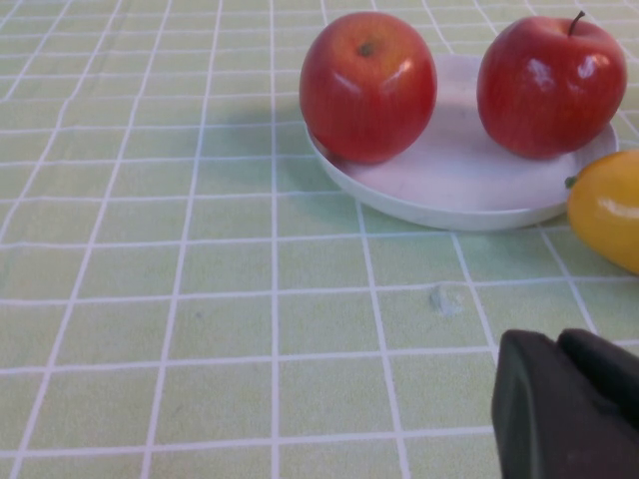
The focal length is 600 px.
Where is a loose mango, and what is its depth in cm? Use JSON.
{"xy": [608, 210], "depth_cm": 28.3}
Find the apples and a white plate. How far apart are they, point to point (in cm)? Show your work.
Apples: at (368, 87), depth ≈ 31.6 cm
White plate: at (459, 184), depth ≈ 35.4 cm
Difference in the image plane ≈ 7.3 cm
Depth difference = 35.4 − 31.6 = 3.8 cm
Distance = √(difference in the image plane² + depth difference²) = √(7.3² + 3.8²) = 8.2 cm
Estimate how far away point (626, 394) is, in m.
0.086
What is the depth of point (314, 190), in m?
0.355
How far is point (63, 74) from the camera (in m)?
0.466
